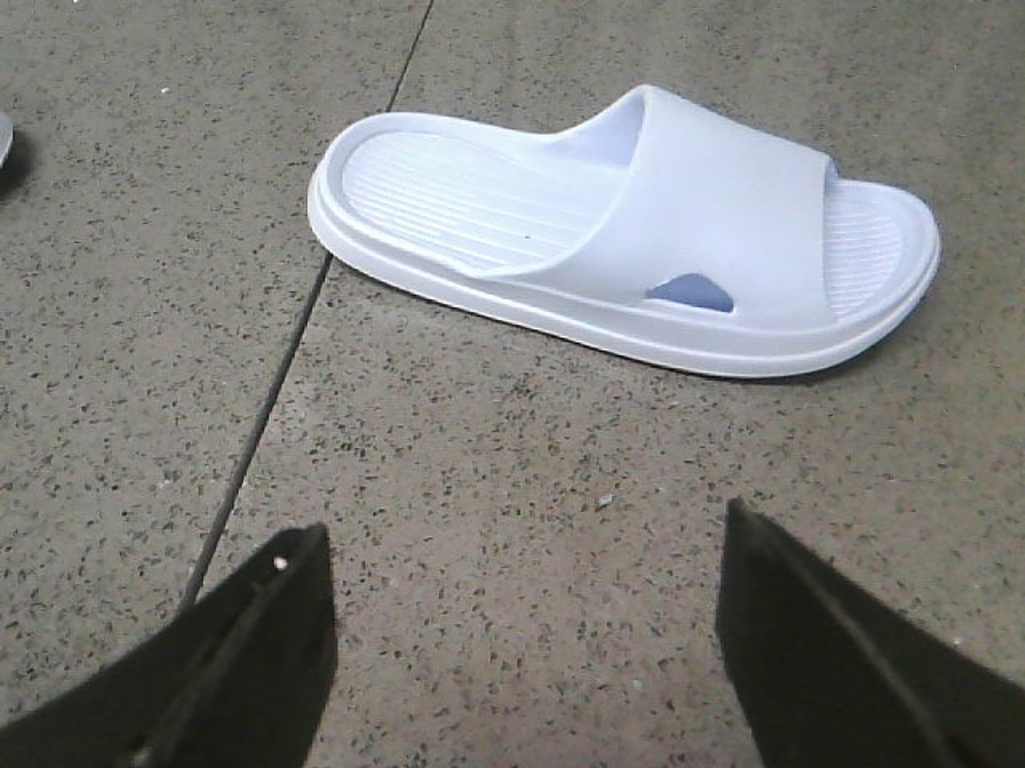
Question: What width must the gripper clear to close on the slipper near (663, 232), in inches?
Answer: Looks like 3.9 inches.

